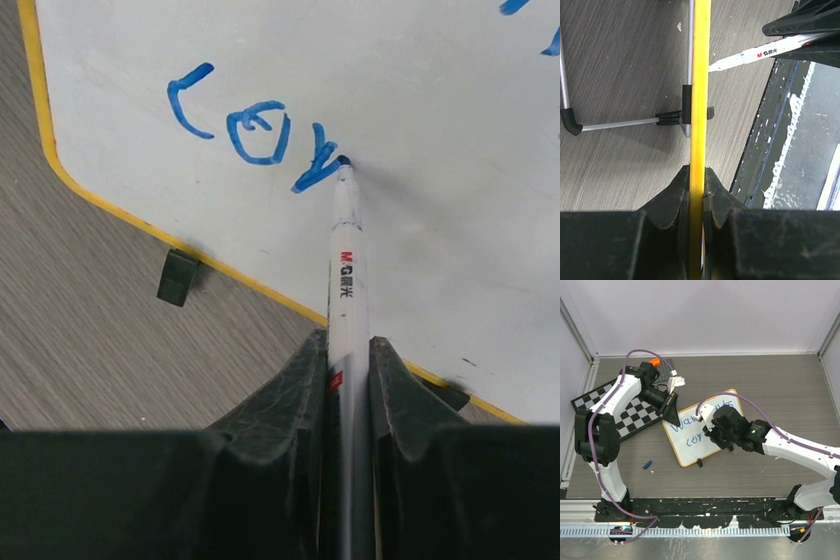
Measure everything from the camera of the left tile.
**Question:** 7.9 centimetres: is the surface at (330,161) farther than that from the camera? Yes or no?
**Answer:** yes

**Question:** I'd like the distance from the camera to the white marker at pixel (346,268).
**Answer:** 13.0 centimetres

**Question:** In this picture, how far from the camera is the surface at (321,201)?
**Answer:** 18.4 centimetres

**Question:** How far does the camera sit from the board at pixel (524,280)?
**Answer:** 17.1 centimetres

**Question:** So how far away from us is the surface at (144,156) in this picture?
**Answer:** 20.6 centimetres

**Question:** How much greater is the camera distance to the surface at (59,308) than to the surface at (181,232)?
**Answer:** 3.8 centimetres

